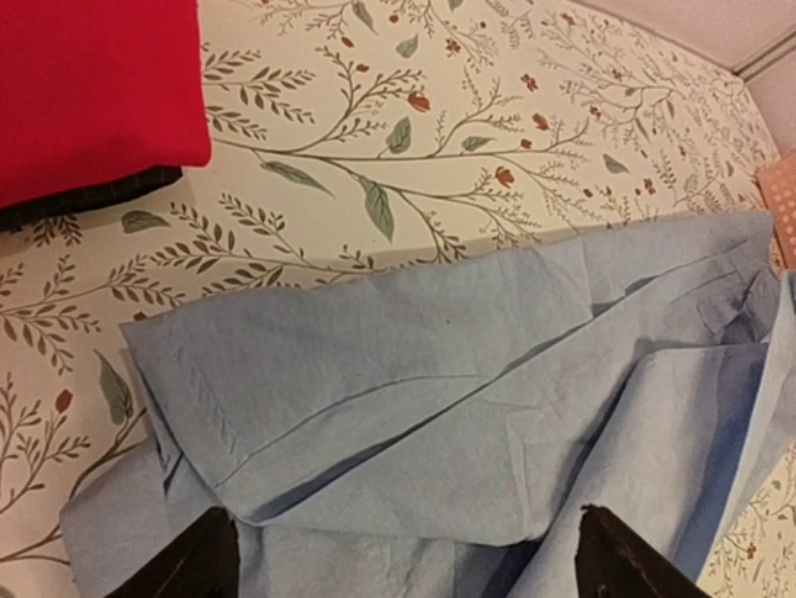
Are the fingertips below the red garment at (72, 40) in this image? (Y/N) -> Y
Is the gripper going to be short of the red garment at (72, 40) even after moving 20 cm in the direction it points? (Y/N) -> N
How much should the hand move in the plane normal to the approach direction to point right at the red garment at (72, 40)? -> left by 13.2 cm / up by 11.0 cm
